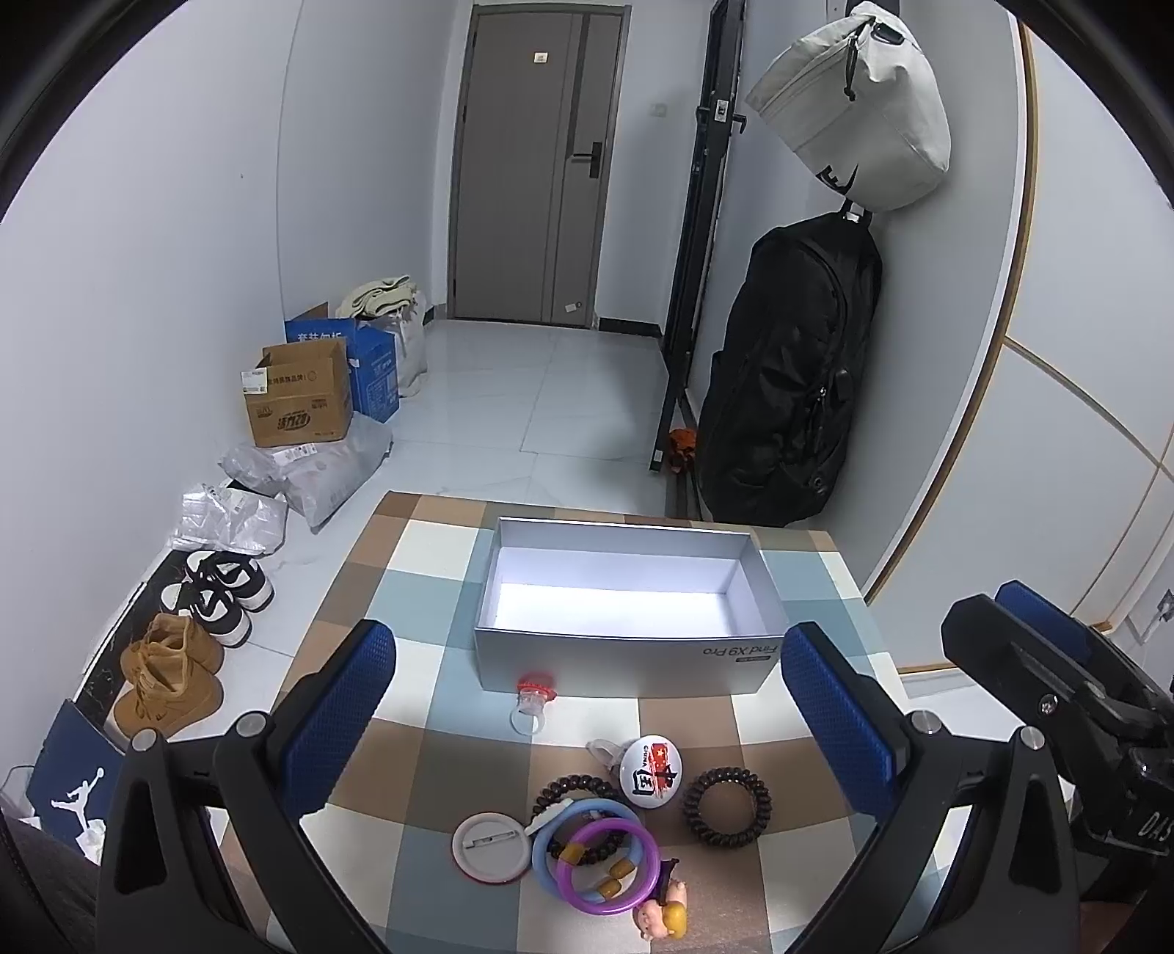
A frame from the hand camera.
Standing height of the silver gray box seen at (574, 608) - 6 cm
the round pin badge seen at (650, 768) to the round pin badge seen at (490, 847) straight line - 9 cm
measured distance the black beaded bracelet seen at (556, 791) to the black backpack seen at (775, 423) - 47 cm
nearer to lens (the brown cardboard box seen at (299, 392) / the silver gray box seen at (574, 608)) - The silver gray box
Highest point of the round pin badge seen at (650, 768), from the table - 2 cm
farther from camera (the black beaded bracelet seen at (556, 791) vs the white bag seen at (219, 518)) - The white bag
